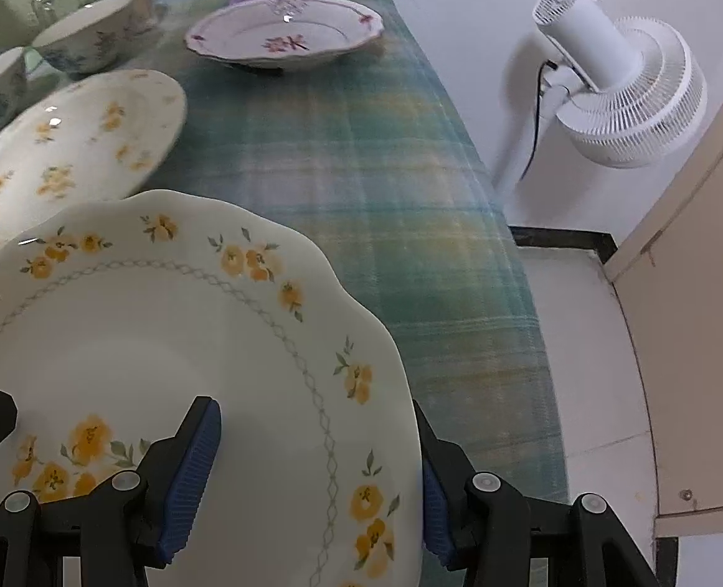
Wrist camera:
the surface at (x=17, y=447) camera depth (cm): 9.6
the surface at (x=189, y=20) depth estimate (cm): 35.2
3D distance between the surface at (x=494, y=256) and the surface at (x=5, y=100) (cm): 44.7
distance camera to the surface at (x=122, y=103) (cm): 22.0
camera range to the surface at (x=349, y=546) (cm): 8.5
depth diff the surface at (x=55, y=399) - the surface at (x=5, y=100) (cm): -10.7
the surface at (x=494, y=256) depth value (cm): 19.5
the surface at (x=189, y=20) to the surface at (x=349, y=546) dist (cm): 52.9
